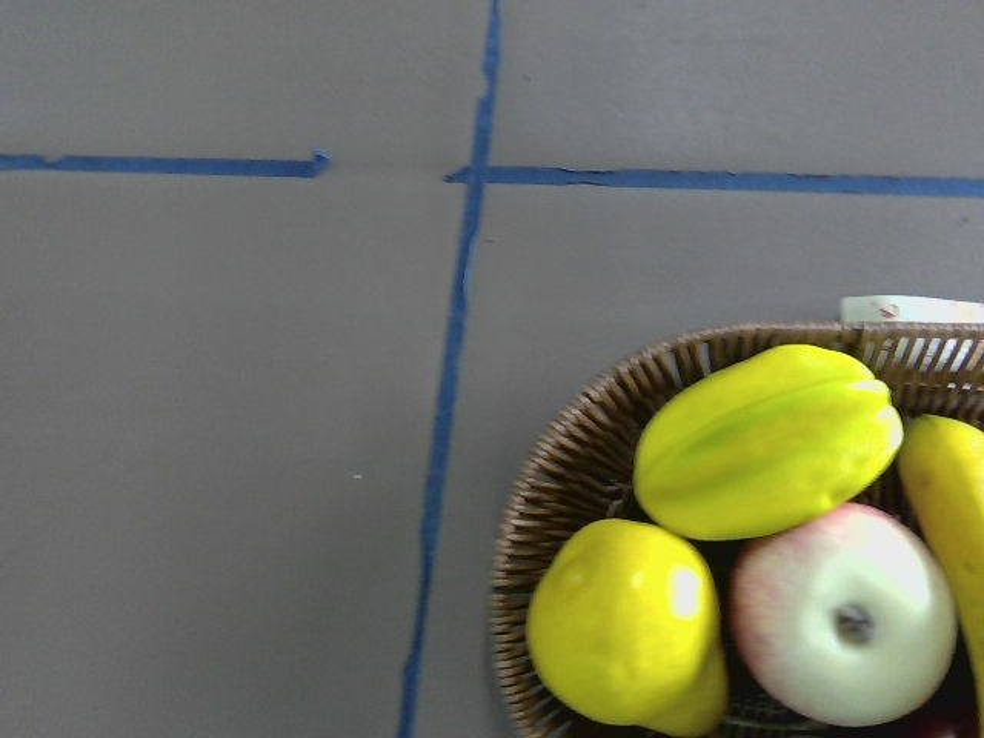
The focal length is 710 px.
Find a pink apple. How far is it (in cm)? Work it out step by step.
Position in the image: (841, 614)
Endpoints: (744, 661), (944, 581)
Apparent span = √((944 - 744)² + (661 - 581)²) = 215 px
Actual span ≈ 7.6 cm
Depth = focal length · actual span / apparent span = 710 · 7.6 / 215 = 25.1 cm
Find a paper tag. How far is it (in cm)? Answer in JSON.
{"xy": [872, 308], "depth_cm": 33.4}
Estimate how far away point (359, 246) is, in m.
0.391
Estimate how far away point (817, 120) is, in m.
0.364
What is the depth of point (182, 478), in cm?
38.4
